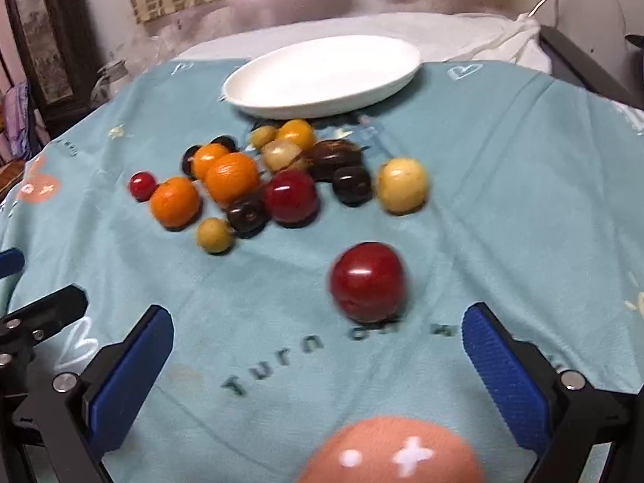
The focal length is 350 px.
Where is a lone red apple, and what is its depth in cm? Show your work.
Pixel: (368, 282)
Edges: (367, 242), (367, 324)
Size in the image = 324 − 242 = 82 px
True size ≈ 4.2 cm
Distance from the camera = focal length × true size / size in the image = 350 × 4.2 / 82 = 17.9 cm
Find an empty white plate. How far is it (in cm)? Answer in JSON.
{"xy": [324, 76], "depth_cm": 45.9}
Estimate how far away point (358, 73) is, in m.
0.446
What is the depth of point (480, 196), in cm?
22.6
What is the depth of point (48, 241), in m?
0.300
